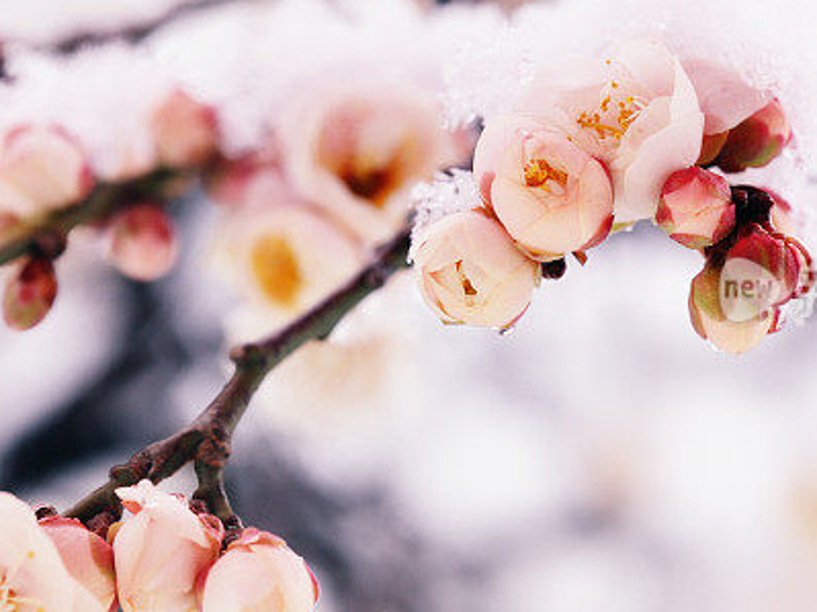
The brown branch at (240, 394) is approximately 0.003 meters in width.
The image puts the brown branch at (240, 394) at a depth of 0.130 meters.
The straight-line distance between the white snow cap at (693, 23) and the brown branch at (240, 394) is 0.060 meters.
